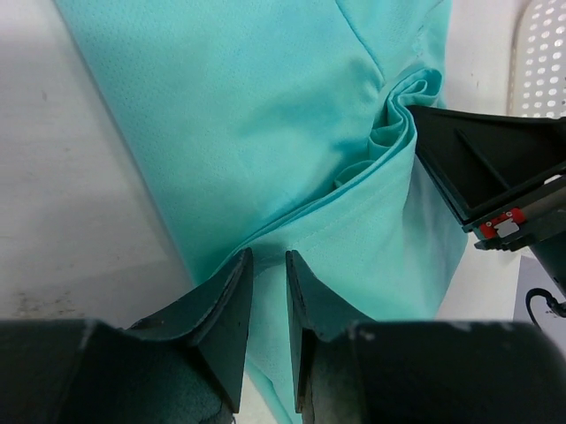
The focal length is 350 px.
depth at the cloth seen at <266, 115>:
15 cm
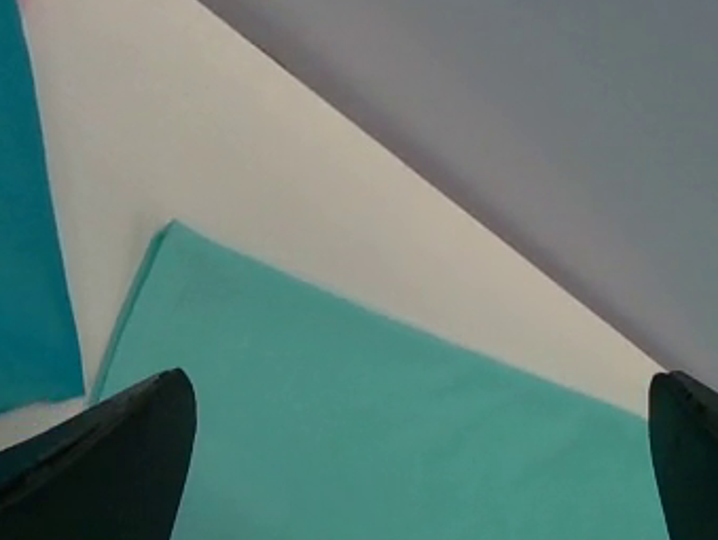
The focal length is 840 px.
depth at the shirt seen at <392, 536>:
39 cm
